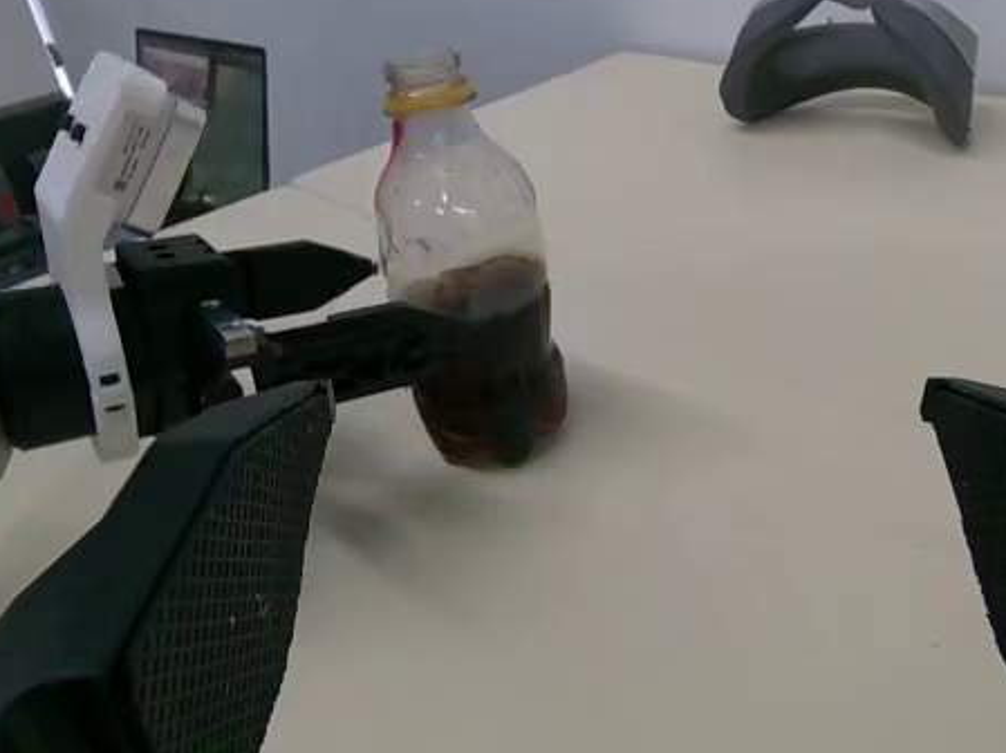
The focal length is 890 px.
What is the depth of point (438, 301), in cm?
29.4
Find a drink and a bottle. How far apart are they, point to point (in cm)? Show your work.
Drink: pixel (489, 404), depth ≈ 31.5 cm
Bottle: pixel (458, 229), depth ≈ 28.7 cm
Gap across the image ≈ 5.9 cm
Depth gap = 31.5 - 28.7 = 2.8 cm
Straight-line distance = sqrt(gap across the image^2 + depth gap^2) = sqrt(5.9^2 + 2.8^2) = 6.5 cm
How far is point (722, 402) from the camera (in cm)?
35.5
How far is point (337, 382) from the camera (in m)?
0.28
